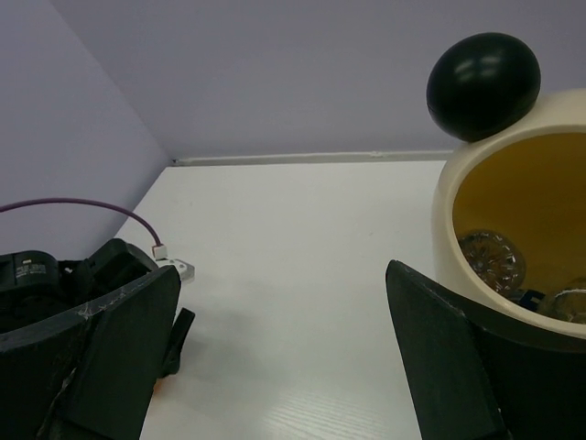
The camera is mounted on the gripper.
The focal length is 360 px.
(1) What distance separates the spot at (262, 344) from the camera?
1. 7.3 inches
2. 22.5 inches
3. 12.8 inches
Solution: 2
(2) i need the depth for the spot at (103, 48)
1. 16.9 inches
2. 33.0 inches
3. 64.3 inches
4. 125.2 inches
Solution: 2
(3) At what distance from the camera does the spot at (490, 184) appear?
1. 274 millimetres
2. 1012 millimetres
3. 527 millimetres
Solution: 1
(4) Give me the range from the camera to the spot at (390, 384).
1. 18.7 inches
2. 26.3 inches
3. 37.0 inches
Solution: 1
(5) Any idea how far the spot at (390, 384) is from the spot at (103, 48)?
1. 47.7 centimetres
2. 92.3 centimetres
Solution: 2
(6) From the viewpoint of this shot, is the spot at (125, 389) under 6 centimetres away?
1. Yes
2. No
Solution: 2
